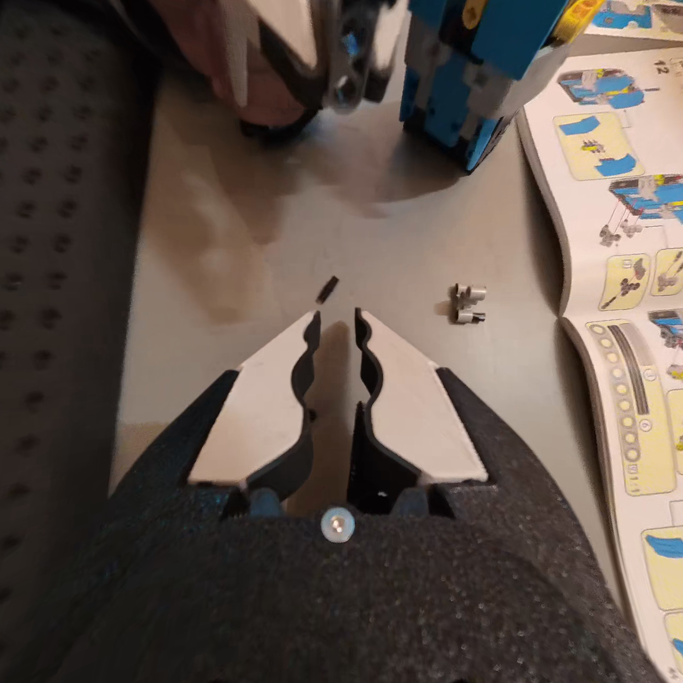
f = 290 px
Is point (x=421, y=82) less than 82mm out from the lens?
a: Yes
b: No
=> b
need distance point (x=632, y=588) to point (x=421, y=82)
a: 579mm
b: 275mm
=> b
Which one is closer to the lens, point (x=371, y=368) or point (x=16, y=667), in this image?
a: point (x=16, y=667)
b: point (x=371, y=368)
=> b
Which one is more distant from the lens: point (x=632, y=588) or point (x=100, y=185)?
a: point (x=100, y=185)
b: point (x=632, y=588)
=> a
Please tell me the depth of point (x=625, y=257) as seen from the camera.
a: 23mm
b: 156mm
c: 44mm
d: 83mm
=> b
